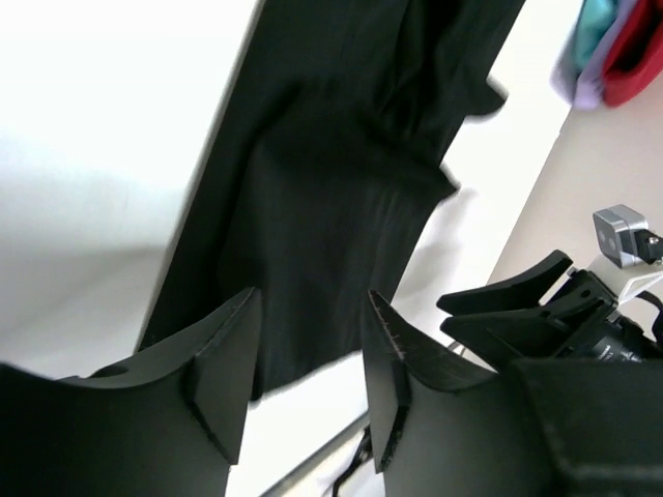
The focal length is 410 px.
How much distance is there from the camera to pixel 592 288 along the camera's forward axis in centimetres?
31.7

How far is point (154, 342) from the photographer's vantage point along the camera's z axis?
190mm

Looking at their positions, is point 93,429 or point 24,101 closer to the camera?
point 93,429

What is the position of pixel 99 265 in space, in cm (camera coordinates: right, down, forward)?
(-8.4, 0.5, 15.2)

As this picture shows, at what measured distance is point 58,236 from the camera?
13.6 cm

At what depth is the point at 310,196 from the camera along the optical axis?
21.8 centimetres

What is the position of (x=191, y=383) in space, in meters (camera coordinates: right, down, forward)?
(-0.026, 0.026, 0.079)

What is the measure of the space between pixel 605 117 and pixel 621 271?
1.497 ft

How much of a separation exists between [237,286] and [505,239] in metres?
0.601

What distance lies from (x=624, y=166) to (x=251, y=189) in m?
0.693

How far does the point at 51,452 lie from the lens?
45 mm

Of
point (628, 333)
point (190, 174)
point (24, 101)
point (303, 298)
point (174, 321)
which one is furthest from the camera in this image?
point (628, 333)

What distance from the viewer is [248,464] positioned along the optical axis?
332 millimetres

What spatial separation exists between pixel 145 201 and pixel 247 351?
0.233ft

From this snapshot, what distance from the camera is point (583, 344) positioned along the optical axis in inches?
12.42

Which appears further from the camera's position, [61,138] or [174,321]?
[174,321]

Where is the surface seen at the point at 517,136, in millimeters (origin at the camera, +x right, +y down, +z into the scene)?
(230, -138, 480)

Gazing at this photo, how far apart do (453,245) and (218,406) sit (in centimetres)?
42.1

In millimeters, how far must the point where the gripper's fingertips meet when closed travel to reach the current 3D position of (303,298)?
106

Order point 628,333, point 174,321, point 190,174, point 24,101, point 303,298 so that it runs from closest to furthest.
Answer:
point 24,101 < point 190,174 < point 174,321 < point 303,298 < point 628,333

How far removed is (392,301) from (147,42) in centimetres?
32.4

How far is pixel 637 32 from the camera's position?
425mm

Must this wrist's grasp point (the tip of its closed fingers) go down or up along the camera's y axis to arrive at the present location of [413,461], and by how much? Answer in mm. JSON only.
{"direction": "down", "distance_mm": 19}

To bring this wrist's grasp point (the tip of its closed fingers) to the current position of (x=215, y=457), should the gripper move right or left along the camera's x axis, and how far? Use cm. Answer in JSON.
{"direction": "left", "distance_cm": 2.0}

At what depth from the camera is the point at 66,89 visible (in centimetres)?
11.8

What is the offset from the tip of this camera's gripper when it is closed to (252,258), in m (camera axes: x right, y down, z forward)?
(-0.030, -0.014, 0.053)

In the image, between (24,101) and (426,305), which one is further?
(426,305)
